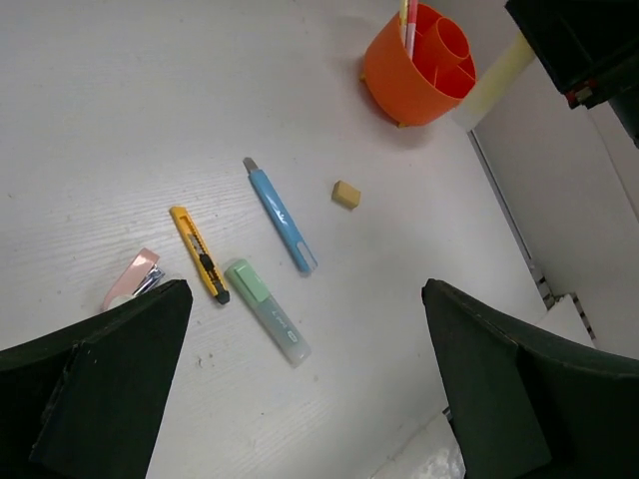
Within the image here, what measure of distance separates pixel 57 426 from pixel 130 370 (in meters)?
0.028

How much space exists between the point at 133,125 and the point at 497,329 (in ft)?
1.247

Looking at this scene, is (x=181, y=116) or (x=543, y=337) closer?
(x=543, y=337)

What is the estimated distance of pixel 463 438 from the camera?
11.2 centimetres

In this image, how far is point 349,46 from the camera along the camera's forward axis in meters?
0.574

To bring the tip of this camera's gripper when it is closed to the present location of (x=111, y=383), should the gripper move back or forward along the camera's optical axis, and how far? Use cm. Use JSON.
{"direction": "back", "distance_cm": 5.5}

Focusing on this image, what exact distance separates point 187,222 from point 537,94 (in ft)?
1.997

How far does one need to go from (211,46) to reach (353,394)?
419 millimetres

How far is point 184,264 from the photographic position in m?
0.358

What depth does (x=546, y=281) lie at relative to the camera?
71.8 centimetres

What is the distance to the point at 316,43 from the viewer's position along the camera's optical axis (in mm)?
537

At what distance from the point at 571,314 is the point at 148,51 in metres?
0.751

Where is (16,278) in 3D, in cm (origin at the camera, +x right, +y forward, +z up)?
(-22.9, 28.9, -2.5)

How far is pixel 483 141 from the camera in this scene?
0.733 m

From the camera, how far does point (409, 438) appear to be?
0.436 metres

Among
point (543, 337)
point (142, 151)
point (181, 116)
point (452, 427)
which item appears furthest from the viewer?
point (452, 427)

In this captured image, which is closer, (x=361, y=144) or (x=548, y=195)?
(x=361, y=144)

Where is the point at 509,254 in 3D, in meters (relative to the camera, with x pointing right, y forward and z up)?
(0.309, 0.641, -0.016)

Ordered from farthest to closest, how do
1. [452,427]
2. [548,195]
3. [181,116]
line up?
[548,195] → [452,427] → [181,116]

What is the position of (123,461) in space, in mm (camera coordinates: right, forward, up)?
(-52, 100, -56)

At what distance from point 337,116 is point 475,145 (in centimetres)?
32.1

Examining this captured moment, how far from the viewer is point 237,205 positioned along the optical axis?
404 mm

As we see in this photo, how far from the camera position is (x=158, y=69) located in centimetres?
39.9

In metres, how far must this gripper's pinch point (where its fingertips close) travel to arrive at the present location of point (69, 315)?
0.246

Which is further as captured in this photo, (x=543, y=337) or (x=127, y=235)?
(x=127, y=235)

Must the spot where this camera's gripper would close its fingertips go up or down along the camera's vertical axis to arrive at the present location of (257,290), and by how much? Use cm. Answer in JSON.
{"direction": "down", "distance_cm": 2.7}

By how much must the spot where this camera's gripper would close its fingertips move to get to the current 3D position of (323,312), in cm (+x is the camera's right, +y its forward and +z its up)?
(0.8, 27.3, -5.7)
